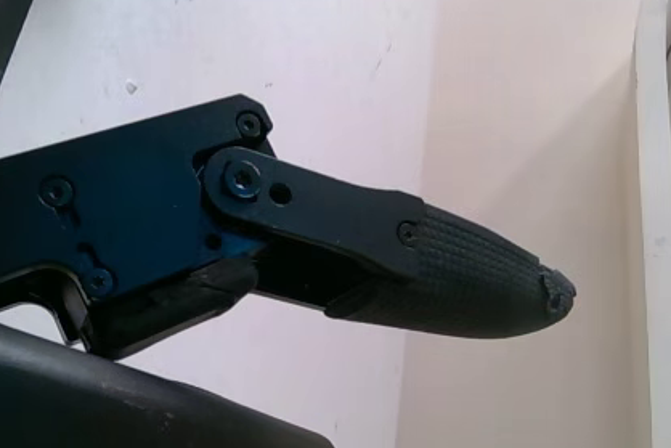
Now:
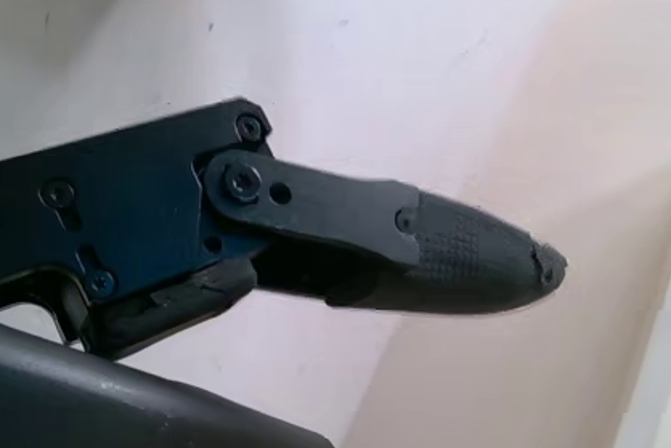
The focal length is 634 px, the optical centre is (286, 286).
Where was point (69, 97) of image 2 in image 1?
hidden
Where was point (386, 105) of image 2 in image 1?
[331, 143]
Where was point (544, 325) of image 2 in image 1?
hidden
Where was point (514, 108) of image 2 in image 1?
[438, 95]
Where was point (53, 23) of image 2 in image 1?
hidden
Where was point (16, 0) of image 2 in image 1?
out of view
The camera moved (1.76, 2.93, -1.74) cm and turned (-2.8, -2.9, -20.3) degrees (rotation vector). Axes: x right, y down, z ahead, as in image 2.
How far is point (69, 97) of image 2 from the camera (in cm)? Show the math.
In image 1: hidden, so can't triangulate
Depth by eye ≈ 23.6 cm
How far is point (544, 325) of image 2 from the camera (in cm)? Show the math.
In image 1: hidden, so can't triangulate
Depth by eye ≈ 57.1 cm
